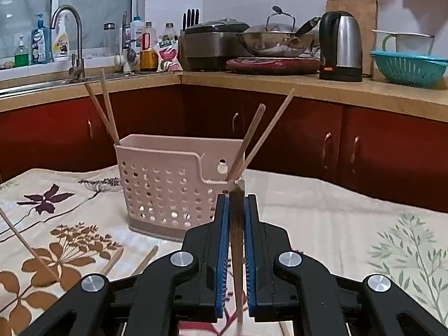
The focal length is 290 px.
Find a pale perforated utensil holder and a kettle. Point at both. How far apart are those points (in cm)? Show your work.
Pale perforated utensil holder: pixel (173, 180), depth ≈ 38.2 cm
Kettle: pixel (340, 39), depth ≈ 82.3 cm
Offset across the image ≈ 55.0 cm
Depth offset = 82.3 - 38.2 = 44.1 cm
Straight-line distance = √(offset across the image² + depth offset²) = √(55.0² + 44.1²) = 70.5 cm
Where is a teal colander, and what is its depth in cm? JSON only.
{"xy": [407, 69], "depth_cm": 80.2}
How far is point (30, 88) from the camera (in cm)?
90.1
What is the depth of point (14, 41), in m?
1.184
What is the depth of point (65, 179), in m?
0.592
